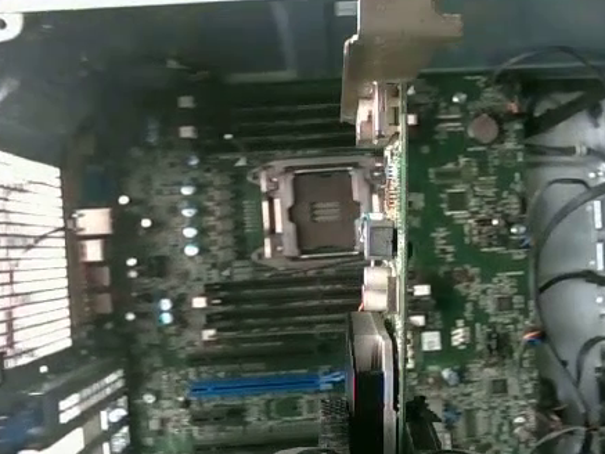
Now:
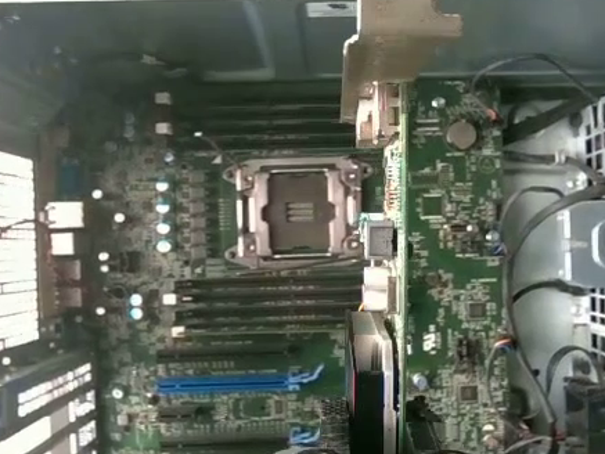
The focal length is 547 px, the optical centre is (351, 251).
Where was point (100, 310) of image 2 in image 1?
[130, 316]
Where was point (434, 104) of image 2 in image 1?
[455, 99]
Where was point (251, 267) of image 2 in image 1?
[278, 268]
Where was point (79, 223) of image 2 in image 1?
[107, 229]
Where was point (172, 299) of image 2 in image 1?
[202, 302]
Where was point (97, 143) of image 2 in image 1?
[122, 148]
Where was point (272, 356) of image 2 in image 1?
[301, 356]
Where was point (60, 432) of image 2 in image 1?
[97, 438]
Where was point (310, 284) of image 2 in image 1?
[338, 283]
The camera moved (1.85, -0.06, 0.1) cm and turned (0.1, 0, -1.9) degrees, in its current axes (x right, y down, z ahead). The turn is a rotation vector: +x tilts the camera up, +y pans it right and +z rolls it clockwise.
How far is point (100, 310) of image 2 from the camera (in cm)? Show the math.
Same point in image 1: (130, 316)
Lens distortion: small
With the camera's turn undone = (130, 316) rotated by (-0.1, 0, 1.9) degrees = (128, 310)
Parallax in x = 128 - 100 = 28 px
Pixels from centre = 128 - 351 = -223 px
Depth = (focal length · move right - pixels from centre · move ahead) / parallax = (547 · 1.85 - (-223) · 0.1) / 28 = (1011.95 - (-22.3)) / 28 = 1034.25 / 28 = 36.9 cm
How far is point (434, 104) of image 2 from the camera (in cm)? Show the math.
Same point in image 1: (455, 99)
Lens distortion: small
With the camera's turn undone = (455, 99) rotated by (-0.1, 0, 1.9) degrees = (460, 104)
Parallax in x = 460 - 434 = 26 px
Pixels from centre = 460 - 351 = 109 px
Depth = (focal length · move right - pixels from centre · move ahead) / parallax = (547 · 1.85 - 109 · 0.1) / 26 = (1011.95 - 10.9) / 26 = 1001.05 / 26 = 38.5 cm
